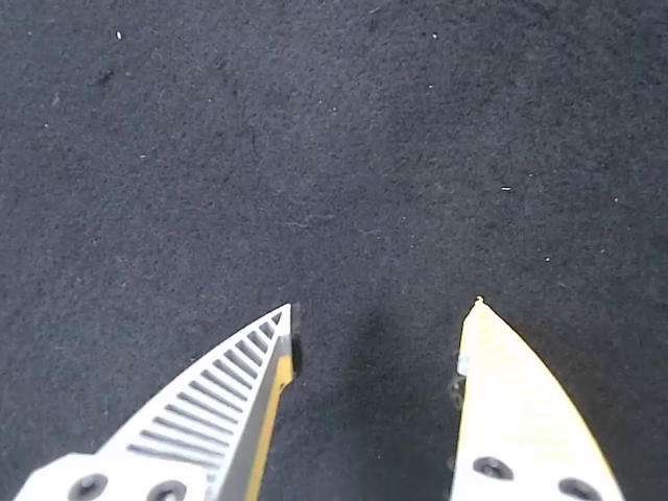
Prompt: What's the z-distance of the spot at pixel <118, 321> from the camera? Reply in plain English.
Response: The spot at pixel <118, 321> is at a depth of 0.150 meters.

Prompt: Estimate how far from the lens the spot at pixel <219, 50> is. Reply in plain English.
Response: The range from the camera to the spot at pixel <219, 50> is 0.166 meters.

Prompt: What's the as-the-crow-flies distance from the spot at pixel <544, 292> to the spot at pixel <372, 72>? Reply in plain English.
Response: Measured point to point, the spot at pixel <544, 292> and the spot at pixel <372, 72> are 0.088 meters apart.

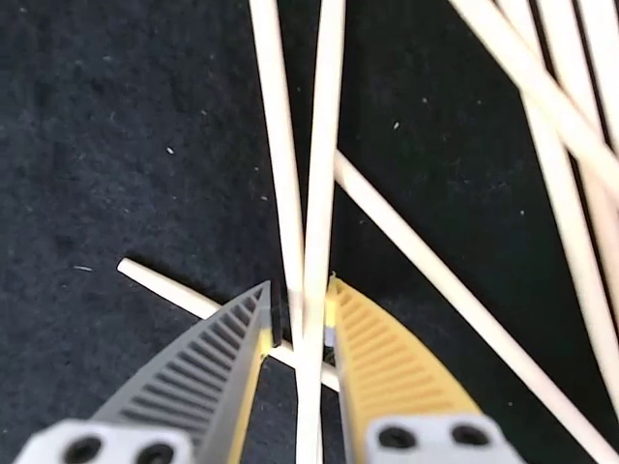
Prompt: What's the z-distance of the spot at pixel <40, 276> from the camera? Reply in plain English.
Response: The spot at pixel <40, 276> is at a depth of 0.130 meters.

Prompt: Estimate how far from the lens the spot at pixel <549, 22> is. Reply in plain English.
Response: The range from the camera to the spot at pixel <549, 22> is 0.097 meters.

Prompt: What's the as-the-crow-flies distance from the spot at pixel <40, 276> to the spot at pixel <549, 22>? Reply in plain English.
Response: Measured point to point, the spot at pixel <40, 276> and the spot at pixel <549, 22> are 0.148 meters apart.

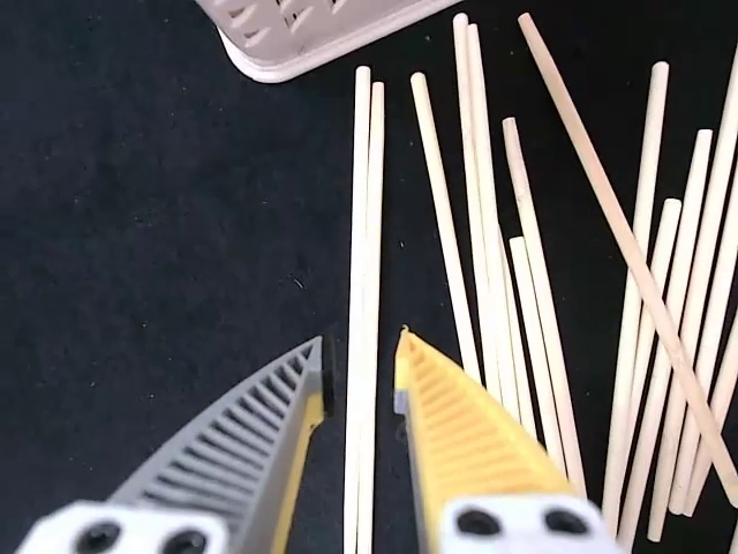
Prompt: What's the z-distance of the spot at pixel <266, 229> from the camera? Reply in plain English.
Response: The spot at pixel <266, 229> is at a depth of 0.204 meters.

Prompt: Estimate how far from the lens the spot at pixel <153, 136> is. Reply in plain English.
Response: The range from the camera to the spot at pixel <153, 136> is 0.207 meters.

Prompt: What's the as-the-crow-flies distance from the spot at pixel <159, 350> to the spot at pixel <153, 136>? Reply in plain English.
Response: Measured point to point, the spot at pixel <159, 350> and the spot at pixel <153, 136> are 0.084 meters apart.

